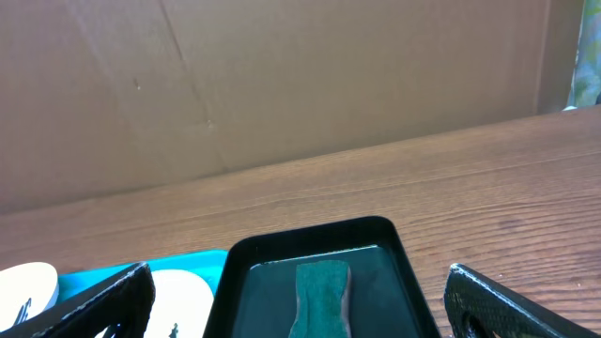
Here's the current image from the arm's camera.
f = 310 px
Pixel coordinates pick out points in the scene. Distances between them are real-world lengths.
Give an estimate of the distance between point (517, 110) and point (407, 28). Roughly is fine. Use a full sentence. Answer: The 3D distance between point (517, 110) and point (407, 28) comes to 0.28 metres.
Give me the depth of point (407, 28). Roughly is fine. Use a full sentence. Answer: Along the camera's viewing axis, point (407, 28) is 0.52 metres out.
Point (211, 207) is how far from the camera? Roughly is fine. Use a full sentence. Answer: The z-distance from the camera to point (211, 207) is 0.54 metres.
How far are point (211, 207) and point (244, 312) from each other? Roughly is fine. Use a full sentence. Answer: Point (211, 207) and point (244, 312) are 0.26 metres apart.
